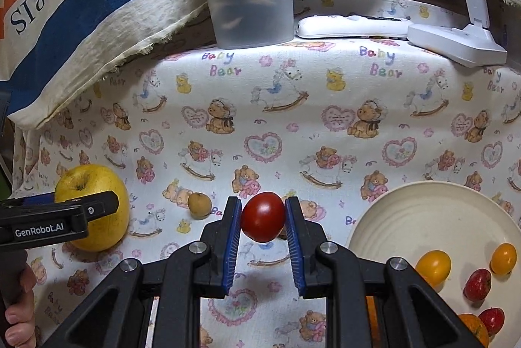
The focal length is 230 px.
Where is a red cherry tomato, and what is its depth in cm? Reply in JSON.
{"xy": [263, 216], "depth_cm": 11.1}
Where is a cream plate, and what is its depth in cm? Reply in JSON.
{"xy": [418, 218], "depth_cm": 17.4}
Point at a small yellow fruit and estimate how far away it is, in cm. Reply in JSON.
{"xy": [198, 203], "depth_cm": 21.4}
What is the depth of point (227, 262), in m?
0.071
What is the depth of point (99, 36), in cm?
15.5
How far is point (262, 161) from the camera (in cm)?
23.1
